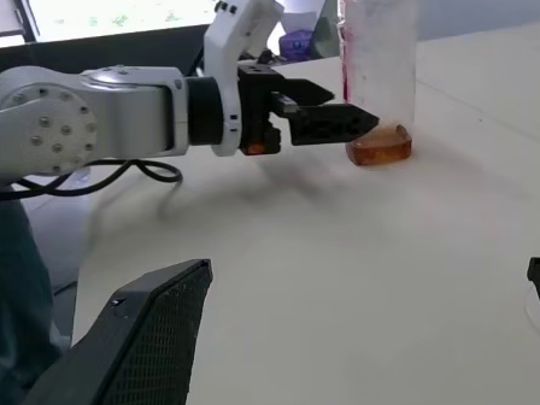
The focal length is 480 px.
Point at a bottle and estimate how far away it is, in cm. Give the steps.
Pixel: (379, 30)
Endpoints: (341, 60), (415, 55)
Apparent size = √((415 − 341)² + (60 − 55)²) = 74 px
Actual size ≈ 5.5 cm
Depth = focal length × actual size ÷ apparent size = 480 × 5.5 ÷ 74 = 35.7 cm
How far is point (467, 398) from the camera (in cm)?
20.9
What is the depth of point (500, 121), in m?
0.464
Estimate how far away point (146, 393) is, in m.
0.069
